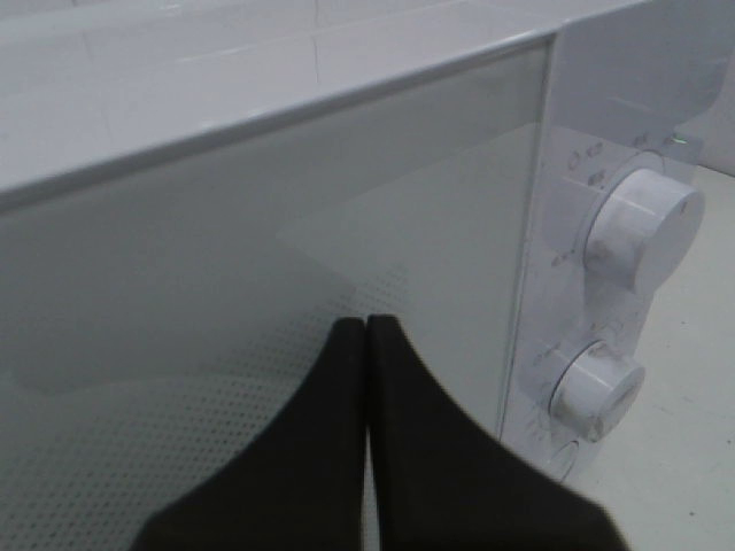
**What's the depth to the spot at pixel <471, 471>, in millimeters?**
Roughly 66 millimeters.

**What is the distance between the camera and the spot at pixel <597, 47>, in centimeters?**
Estimated at 14.1 centimeters.

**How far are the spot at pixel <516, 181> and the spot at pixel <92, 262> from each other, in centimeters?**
They're about 10.2 centimeters apart.

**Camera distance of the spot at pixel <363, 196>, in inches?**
Roughly 4.5 inches from the viewpoint.

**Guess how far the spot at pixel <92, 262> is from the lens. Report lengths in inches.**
The spot at pixel <92, 262> sits about 3.4 inches away.

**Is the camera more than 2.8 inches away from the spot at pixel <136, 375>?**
Yes

